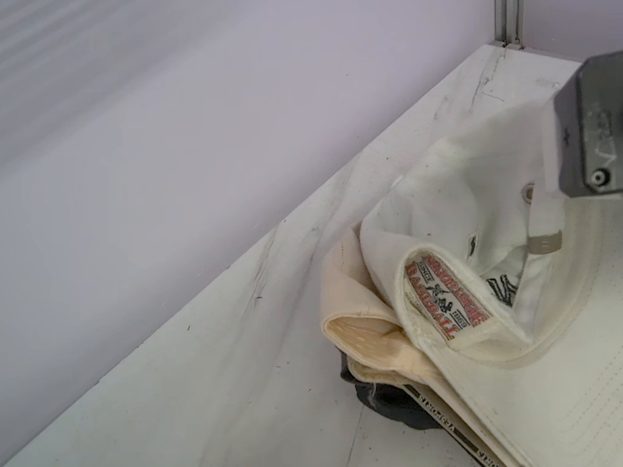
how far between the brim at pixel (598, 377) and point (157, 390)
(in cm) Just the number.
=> 38.3
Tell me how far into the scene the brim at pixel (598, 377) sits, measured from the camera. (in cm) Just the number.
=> 21.1
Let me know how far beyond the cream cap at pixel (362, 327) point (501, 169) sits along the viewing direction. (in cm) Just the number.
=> 7.0
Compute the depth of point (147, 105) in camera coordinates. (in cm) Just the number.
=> 40.4
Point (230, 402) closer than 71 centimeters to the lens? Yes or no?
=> Yes
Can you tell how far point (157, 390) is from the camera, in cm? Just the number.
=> 41.3
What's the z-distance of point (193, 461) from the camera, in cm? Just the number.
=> 34.9
